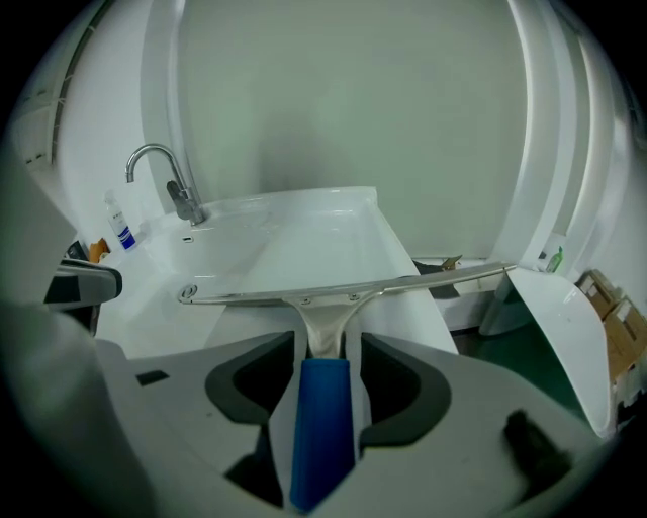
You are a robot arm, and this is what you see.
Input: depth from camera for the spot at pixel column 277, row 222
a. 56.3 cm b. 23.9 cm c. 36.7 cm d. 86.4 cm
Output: c. 36.7 cm
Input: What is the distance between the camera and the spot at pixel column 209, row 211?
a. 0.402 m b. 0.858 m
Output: a. 0.402 m
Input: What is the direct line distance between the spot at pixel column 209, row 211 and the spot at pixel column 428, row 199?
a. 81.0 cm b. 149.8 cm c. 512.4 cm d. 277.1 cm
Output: a. 81.0 cm
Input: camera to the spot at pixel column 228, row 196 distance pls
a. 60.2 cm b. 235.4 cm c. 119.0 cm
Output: a. 60.2 cm
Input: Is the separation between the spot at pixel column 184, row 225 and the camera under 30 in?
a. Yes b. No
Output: a. Yes
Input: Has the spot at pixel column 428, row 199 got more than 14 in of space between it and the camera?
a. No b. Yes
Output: b. Yes
